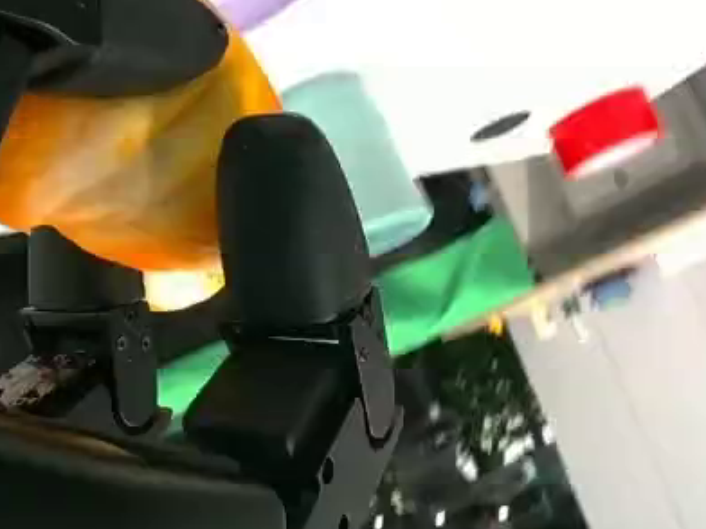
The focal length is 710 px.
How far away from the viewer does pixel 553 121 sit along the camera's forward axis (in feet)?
2.232

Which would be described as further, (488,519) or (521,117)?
(488,519)

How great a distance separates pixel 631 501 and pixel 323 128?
2668mm

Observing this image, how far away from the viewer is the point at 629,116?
0.662 metres

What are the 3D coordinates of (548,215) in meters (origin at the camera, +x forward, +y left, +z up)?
(2.289, -0.609, 0.152)

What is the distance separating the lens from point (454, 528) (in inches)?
148.10

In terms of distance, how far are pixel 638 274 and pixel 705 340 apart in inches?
11.20

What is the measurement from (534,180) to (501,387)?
179.8 centimetres

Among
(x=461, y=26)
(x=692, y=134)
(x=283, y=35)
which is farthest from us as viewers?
(x=692, y=134)

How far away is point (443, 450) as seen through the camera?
7.307 ft

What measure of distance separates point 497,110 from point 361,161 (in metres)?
0.236

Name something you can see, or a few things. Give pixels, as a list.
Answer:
- roll (146, 152)

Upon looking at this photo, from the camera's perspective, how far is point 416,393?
223.6 cm

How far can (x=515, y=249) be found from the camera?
1166 millimetres

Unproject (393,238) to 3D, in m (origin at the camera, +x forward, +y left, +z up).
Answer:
(0.418, -0.023, 0.015)

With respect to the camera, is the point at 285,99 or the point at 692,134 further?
the point at 692,134

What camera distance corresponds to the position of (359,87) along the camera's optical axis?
1.366ft

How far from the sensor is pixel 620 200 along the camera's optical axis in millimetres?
2175
